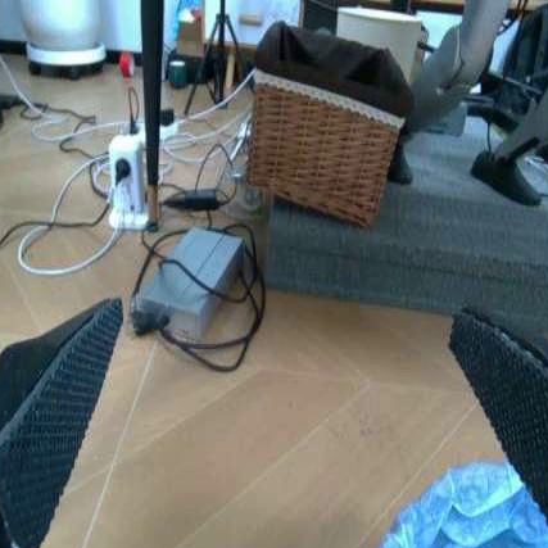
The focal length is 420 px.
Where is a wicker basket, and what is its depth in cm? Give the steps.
Location: (324, 146)
Edge pixels: (253, 130), (387, 171)
Size in pixels = sqrt((387 - 253)**2 + (171 - 130)**2) = 140 px
Actual size ~ 27.4 cm
Distance = focal length * actual size / size in pixels = 420 * 27.4 / 140 = 82.2 cm
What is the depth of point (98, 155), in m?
1.365
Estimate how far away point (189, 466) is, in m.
0.581
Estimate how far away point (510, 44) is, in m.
1.881
